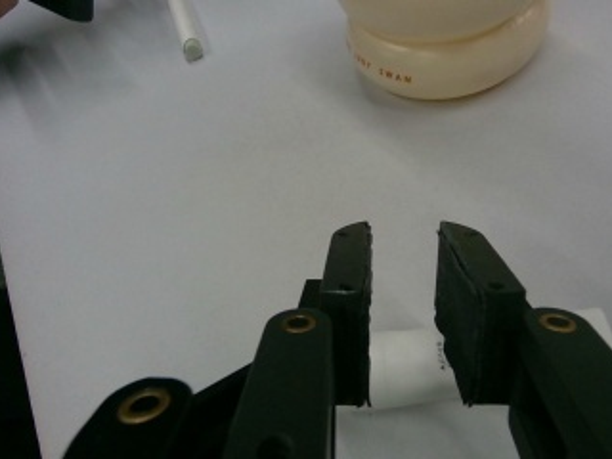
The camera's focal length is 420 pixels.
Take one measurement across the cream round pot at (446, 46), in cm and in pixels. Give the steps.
Actual size ≈ 9.0 cm
Edges: (350, 50), (536, 50)
Size in pixels = 536 − 350 = 186 px
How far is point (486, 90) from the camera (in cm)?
21.0
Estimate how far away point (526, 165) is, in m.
0.18
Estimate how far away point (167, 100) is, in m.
0.26
